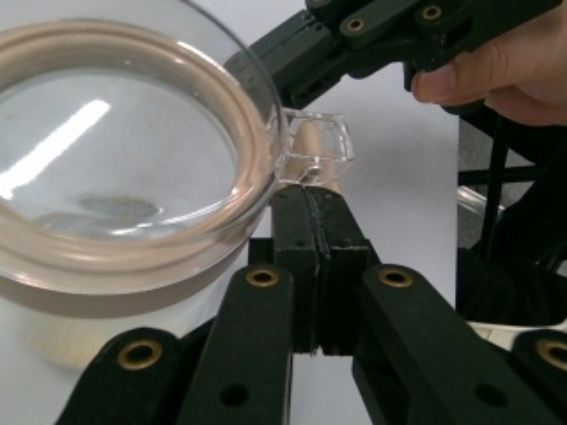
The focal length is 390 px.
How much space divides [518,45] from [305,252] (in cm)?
12.2

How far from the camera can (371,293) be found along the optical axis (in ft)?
0.230

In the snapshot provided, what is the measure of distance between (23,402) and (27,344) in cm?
2.0

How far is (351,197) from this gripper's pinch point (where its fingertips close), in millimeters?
130

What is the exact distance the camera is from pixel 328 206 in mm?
99

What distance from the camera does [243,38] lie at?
277 millimetres

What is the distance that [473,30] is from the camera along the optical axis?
119 millimetres

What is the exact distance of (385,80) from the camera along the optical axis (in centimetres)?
31.3

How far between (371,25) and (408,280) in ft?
0.270

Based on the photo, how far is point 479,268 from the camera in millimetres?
323

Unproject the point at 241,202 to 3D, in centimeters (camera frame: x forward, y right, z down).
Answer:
(9.9, -1.1, -0.2)

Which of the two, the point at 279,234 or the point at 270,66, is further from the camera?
the point at 270,66

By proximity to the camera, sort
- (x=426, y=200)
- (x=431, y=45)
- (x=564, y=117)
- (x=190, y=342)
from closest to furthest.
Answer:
(x=190, y=342)
(x=431, y=45)
(x=564, y=117)
(x=426, y=200)

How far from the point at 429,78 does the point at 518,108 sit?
7.8cm

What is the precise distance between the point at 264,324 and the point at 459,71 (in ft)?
0.418

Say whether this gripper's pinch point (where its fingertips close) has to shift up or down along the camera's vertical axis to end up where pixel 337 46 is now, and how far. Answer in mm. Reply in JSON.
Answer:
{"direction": "up", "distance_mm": 56}

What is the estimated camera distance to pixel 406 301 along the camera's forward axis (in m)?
0.068

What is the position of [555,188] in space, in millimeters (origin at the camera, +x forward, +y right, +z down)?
(362, 248, -22)

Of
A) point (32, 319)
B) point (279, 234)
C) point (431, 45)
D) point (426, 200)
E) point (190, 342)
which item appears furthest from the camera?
point (426, 200)

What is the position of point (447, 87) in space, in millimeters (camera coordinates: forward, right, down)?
(147, 61, -47)

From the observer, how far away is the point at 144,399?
49 mm

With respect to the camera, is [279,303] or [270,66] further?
[270,66]

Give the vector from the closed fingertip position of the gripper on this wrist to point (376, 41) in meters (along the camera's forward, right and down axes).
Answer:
(0.009, 0.024, -0.055)

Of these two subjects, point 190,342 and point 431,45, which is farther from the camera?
point 431,45

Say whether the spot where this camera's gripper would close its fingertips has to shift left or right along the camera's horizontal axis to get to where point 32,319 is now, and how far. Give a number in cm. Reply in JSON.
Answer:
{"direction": "left", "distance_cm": 10.0}

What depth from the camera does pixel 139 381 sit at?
2.06 inches

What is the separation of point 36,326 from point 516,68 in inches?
8.09
